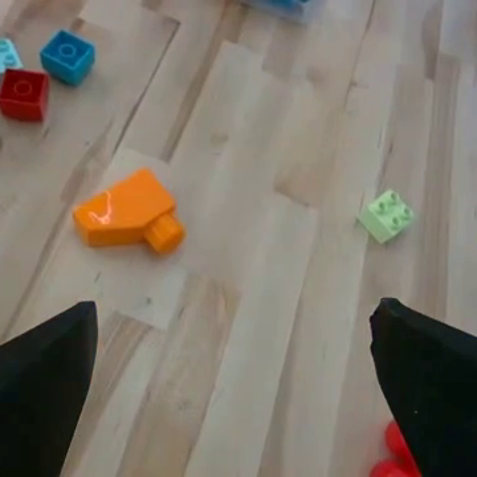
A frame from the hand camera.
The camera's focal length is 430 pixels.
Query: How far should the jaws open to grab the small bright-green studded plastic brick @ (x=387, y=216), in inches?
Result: 1.4
